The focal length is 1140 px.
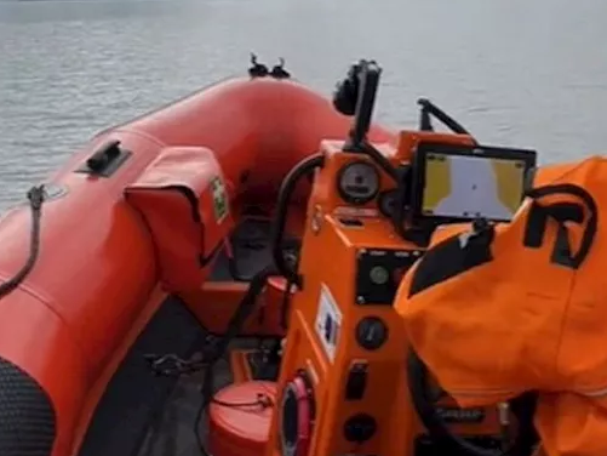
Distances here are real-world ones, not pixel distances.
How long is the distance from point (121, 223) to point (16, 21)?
194 ft

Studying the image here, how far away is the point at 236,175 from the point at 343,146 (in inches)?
87.1

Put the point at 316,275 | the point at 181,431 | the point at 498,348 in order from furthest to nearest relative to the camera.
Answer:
the point at 181,431 > the point at 316,275 > the point at 498,348

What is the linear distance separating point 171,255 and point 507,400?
2.10 m

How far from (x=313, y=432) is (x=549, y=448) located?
0.94 m

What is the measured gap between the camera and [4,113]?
47.5 feet

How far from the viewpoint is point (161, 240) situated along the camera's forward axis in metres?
3.20

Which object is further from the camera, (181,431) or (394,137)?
(394,137)

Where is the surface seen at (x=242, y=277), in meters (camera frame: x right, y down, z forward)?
(-0.22, 0.18, 4.09)

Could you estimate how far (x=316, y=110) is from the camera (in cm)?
481

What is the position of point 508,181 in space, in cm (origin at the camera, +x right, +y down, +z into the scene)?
(38, -9, 210)

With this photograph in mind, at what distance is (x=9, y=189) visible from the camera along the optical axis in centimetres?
965

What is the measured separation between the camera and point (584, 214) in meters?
1.10

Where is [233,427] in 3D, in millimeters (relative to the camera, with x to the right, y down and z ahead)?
(-162, 461, 2629)

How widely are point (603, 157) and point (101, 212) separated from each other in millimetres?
2081

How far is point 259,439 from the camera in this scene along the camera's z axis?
8.49ft

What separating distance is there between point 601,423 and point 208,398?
1.88 meters

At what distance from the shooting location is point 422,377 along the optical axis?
66.1 inches

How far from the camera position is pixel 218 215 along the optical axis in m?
3.28

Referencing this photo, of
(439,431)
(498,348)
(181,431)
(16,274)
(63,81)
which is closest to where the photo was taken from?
(498,348)

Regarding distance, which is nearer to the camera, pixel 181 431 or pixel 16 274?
pixel 16 274

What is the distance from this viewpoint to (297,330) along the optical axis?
7.61 feet

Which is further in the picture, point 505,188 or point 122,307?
point 122,307
